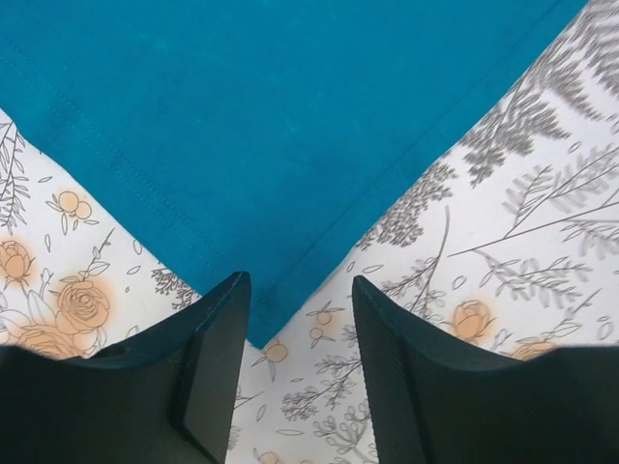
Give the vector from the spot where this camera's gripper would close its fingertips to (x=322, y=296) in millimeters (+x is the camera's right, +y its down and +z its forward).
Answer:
(11, 10, 27)

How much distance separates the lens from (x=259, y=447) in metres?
0.203

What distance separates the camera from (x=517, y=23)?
0.140 meters

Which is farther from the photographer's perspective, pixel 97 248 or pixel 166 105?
pixel 97 248

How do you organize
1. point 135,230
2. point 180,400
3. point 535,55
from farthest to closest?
point 135,230 → point 535,55 → point 180,400

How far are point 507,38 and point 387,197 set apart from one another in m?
0.074

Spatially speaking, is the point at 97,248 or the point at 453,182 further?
the point at 97,248

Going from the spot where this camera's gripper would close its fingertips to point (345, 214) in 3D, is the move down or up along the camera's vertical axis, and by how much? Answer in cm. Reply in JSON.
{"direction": "up", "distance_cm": 2.7}

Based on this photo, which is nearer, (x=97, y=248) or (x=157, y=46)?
(x=157, y=46)

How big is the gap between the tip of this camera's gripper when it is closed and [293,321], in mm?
39

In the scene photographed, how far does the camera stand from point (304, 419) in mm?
195

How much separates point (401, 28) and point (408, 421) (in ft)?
0.450

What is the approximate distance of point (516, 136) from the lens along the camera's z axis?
0.151 meters

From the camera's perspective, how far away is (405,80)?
0.488 ft

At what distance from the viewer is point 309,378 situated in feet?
0.619

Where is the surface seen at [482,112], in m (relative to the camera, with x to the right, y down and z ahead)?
(0.072, -0.049, 0.149)

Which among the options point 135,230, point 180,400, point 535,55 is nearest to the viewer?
point 180,400

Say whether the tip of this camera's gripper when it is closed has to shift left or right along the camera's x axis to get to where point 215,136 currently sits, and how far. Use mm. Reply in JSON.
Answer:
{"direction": "left", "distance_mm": 35}

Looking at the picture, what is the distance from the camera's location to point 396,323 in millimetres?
93

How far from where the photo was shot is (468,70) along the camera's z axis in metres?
0.146

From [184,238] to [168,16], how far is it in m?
0.091

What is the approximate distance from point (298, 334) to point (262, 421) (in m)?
0.056

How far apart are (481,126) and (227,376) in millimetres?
133

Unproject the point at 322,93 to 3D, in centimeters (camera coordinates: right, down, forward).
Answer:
(0.8, -5.7, 15.2)

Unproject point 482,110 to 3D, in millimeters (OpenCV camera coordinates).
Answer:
(72, -50, 149)

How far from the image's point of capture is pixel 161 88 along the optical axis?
157mm

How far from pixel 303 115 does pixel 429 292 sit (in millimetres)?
96
